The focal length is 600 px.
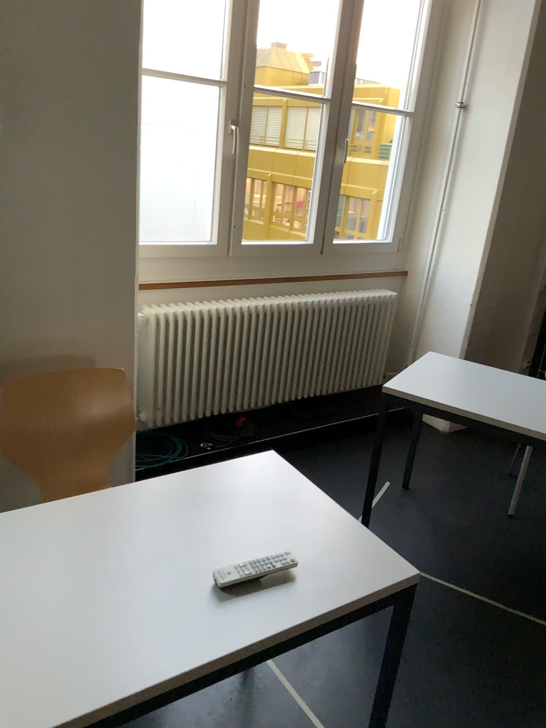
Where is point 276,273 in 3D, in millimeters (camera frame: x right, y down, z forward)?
(21, -448, 3262)

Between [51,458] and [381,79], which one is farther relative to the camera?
[381,79]

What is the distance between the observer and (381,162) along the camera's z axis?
13.1ft

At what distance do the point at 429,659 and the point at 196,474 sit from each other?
42.7 inches

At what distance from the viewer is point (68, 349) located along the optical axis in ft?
7.19

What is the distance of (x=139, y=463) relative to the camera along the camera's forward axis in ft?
9.42

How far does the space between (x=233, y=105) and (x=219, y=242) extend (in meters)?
0.64

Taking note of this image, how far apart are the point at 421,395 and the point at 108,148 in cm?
145

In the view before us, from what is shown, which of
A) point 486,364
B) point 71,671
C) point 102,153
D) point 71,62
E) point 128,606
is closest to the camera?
point 71,671

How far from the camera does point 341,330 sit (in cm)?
351

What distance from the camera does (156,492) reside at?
1.54m

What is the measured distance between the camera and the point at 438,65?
11.1ft

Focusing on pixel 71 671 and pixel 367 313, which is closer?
pixel 71 671

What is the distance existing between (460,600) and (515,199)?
2155 mm

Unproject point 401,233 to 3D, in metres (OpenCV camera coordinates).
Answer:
(0.80, -0.76, 3.76)

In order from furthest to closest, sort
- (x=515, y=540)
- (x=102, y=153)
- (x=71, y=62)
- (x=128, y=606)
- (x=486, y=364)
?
(x=486, y=364) → (x=515, y=540) → (x=102, y=153) → (x=71, y=62) → (x=128, y=606)

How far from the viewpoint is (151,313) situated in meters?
2.80

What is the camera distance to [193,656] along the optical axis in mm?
1056

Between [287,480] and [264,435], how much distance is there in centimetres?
164

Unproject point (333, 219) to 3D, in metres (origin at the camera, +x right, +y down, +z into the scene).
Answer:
(0.34, -0.77, 3.39)

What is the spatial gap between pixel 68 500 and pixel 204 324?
1.60 meters

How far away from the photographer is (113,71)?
1.96 m

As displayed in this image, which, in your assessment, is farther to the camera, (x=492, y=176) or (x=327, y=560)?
(x=492, y=176)
